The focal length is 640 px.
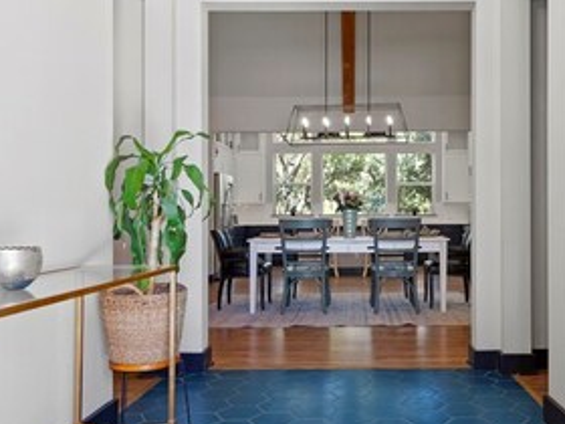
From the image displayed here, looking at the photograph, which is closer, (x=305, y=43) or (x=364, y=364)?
(x=364, y=364)

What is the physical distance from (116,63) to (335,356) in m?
2.35

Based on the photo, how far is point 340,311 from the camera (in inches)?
242

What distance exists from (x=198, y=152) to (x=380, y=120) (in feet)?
13.4

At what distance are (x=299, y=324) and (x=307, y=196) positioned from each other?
17.3 feet

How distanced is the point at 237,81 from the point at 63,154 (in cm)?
644

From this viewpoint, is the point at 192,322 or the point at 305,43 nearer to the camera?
the point at 192,322

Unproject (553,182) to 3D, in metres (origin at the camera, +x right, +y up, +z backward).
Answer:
(1.26, 0.14, -2.84)

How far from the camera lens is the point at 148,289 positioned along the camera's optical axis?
300 cm

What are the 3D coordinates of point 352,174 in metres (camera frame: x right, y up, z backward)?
(1.20, 0.63, -10.65)

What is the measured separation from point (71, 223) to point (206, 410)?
1227 mm

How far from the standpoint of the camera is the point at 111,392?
3.24 m

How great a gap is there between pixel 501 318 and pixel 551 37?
1.78m

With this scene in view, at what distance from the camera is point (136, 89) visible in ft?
13.1

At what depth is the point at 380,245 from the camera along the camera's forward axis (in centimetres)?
620

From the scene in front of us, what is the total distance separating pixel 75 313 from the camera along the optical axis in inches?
110

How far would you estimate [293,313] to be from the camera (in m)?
6.09

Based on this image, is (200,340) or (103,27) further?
(200,340)

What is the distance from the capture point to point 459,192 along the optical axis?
9975mm

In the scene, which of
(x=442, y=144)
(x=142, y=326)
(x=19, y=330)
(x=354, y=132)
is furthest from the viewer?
(x=442, y=144)

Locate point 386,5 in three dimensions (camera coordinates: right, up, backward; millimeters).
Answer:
(674, 1323, -4014)

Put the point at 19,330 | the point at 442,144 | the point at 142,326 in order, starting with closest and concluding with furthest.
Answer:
1. the point at 19,330
2. the point at 142,326
3. the point at 442,144

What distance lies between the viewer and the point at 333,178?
10.7m
